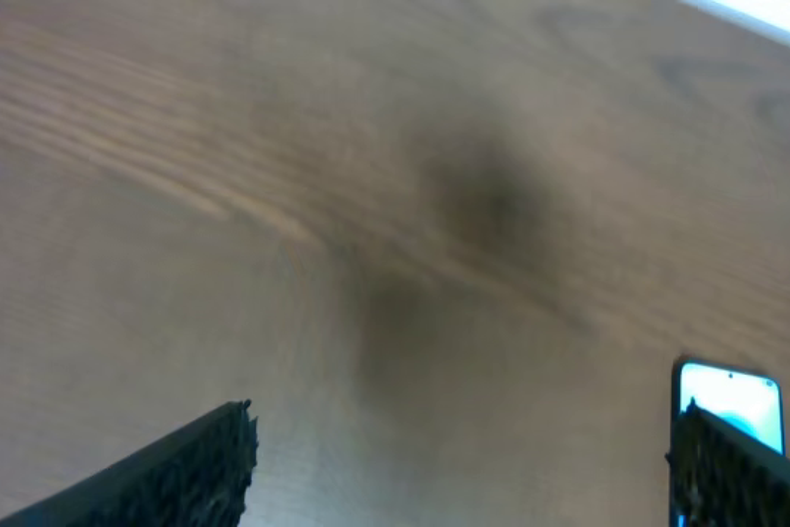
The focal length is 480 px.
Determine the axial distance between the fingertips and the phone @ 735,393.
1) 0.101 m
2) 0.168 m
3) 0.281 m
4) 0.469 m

2

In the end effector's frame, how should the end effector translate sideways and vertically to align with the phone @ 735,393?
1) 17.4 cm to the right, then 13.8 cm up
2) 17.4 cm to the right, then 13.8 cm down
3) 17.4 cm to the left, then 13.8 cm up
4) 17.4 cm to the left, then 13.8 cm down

2

